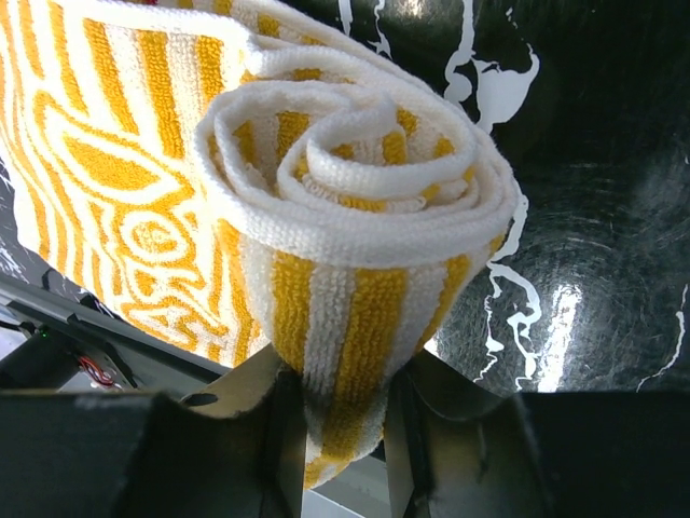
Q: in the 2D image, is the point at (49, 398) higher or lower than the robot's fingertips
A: lower
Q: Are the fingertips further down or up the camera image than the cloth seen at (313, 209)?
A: down
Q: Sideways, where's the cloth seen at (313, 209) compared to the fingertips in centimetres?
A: left by 0.5
